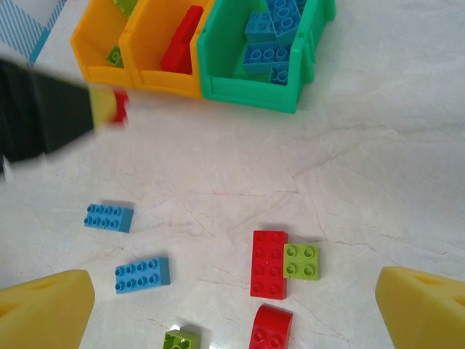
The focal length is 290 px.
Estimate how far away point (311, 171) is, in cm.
30.7
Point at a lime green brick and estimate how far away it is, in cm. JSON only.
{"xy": [301, 257], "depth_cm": 26.7}
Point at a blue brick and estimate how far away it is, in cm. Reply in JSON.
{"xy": [149, 273], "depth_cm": 32.5}
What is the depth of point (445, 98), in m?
0.277
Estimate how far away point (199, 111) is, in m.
0.393
